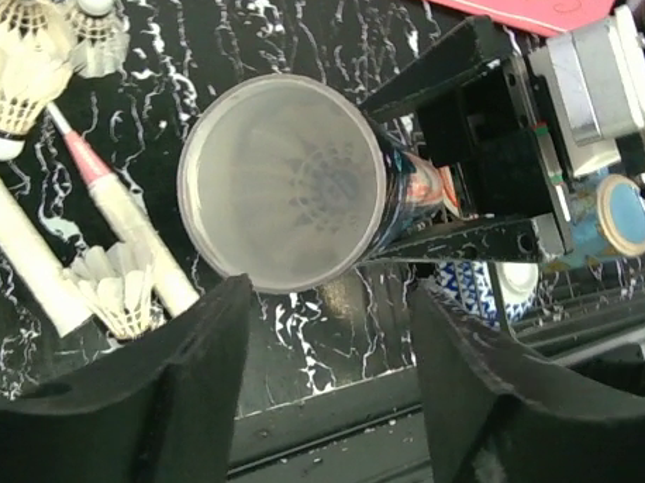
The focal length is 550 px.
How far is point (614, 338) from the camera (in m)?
0.71
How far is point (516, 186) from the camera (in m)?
0.26
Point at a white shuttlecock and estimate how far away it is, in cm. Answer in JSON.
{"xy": [90, 10], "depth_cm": 40.3}
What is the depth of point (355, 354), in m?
0.52
